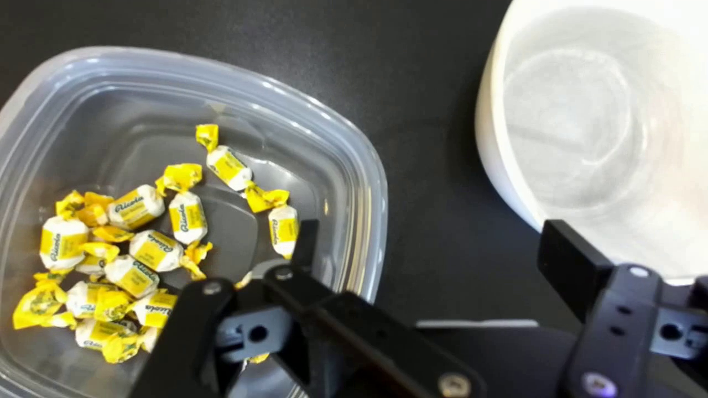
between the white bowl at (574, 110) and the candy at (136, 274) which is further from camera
white bowl
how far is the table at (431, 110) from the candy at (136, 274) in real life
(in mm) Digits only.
188
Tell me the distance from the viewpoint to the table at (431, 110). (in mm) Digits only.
247
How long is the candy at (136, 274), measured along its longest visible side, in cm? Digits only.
2.7
